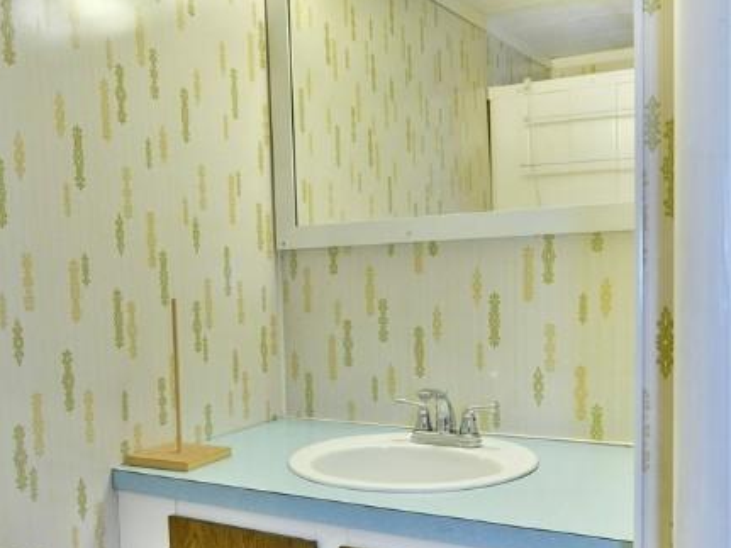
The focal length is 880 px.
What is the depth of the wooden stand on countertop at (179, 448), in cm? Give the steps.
Opposite edges: (176, 301), (126, 466)
Actual size ≈ 38.2 cm
Size in the image = sqrt((176 - 126)^2 + (466 - 301)^2) = 172 px
Distance = focal length * actual size / size in the image = 880 * 38.2 / 172 = 195.4 cm
